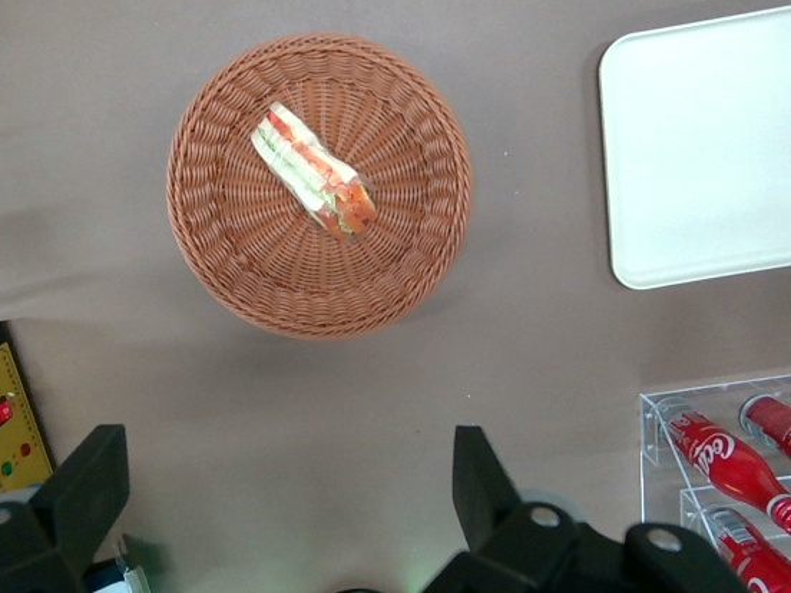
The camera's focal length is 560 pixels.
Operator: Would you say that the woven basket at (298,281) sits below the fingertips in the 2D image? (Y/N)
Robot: N
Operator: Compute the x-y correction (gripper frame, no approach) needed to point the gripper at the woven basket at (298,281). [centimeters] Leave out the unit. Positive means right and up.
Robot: -3, -5
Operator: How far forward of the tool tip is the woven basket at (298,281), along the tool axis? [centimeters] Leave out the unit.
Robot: 43
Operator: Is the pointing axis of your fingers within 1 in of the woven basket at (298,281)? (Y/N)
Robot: N
